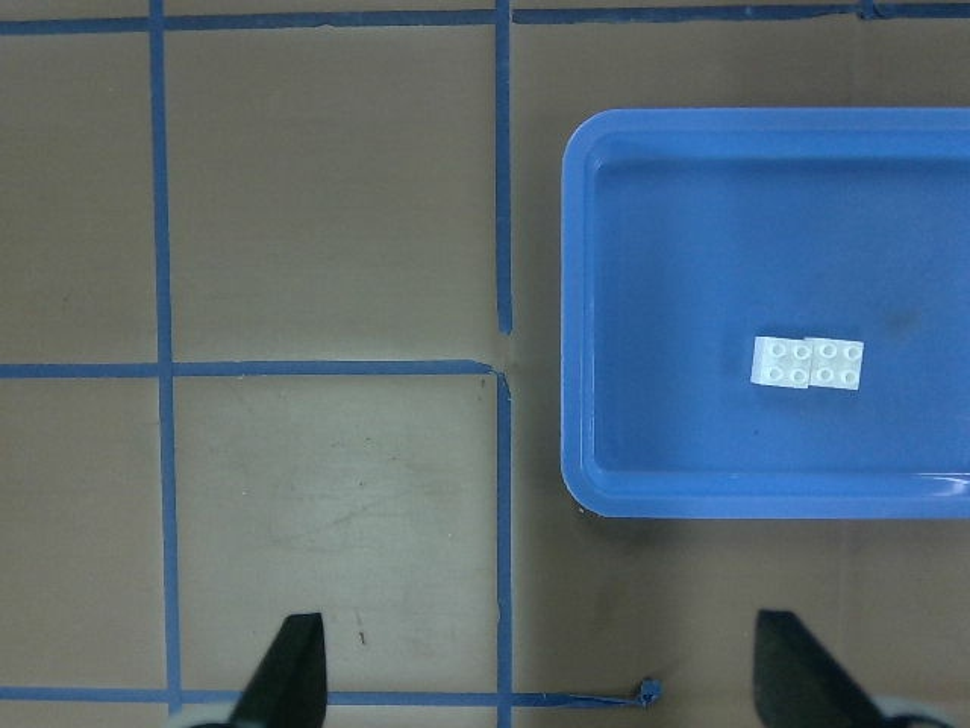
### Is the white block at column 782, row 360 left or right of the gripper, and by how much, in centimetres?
18.0 right

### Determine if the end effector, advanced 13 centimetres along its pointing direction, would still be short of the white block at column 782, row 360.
Yes

